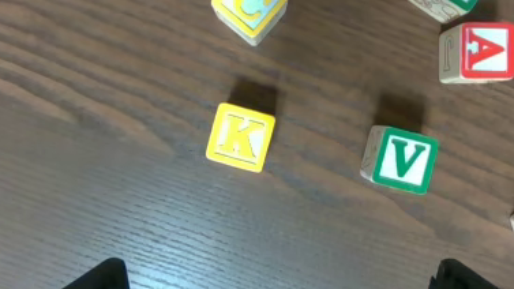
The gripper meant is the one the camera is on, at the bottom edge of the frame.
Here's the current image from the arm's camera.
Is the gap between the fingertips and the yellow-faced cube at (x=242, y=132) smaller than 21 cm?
yes
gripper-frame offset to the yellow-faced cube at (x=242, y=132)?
1.8 cm to the left, 3.0 cm down, 13.3 cm forward
